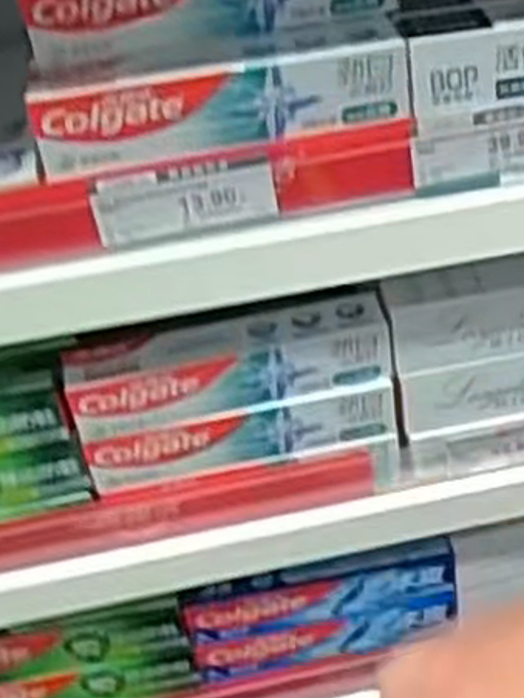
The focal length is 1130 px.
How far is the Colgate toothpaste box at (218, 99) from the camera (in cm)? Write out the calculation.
Edges: (31, 136), (409, 67)
True size: about 21.6 cm
Size in pixels = sqrt((409 - 31)^2 + (136 - 67)^2) = 384 px
Depth = focal length * true size / size in pixels = 1130 * 21.6 / 384 = 63.6 cm
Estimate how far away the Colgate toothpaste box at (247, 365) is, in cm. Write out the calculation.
Edges: (66, 399), (387, 330)
True size: about 21.3 cm
Size in pixels = sqrt((387 - 66)^2 + (399 - 330)^2) = 328 px
Depth = focal length * true size / size in pixels = 1130 * 21.3 / 328 = 73.4 cm
